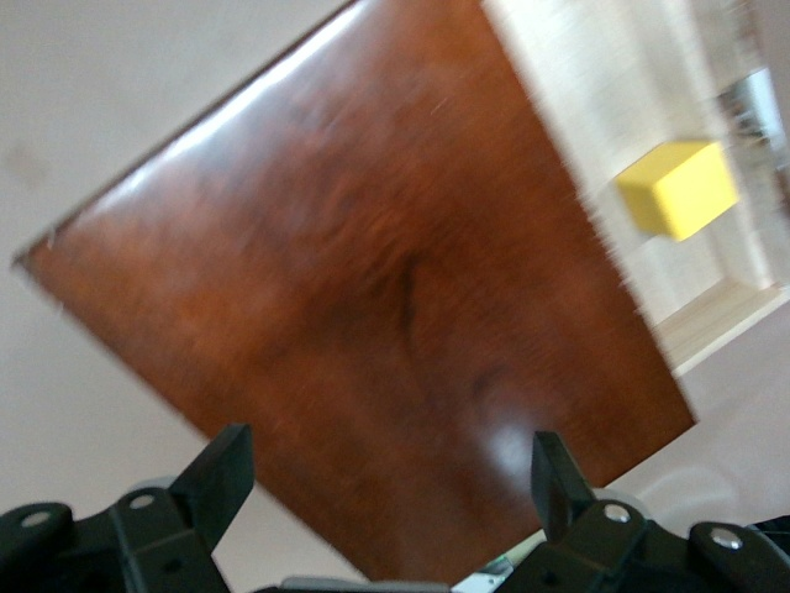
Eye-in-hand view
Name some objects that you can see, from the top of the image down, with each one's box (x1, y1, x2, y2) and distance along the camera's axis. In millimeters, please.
- brown wooden cabinet: [21, 0, 691, 581], 253 mm
- yellow cube: [616, 141, 737, 241], 324 mm

